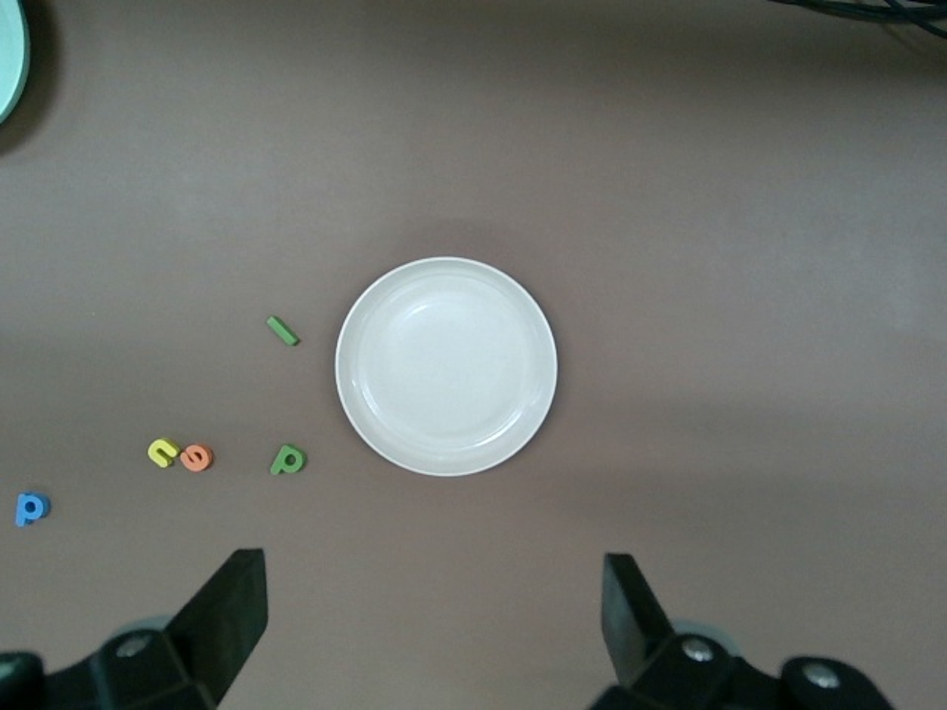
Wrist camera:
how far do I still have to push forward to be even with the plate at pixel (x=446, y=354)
37.3 cm.
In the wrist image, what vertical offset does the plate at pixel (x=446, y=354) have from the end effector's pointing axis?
2.0 cm up.
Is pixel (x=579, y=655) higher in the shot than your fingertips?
No.
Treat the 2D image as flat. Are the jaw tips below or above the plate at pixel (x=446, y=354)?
Below.
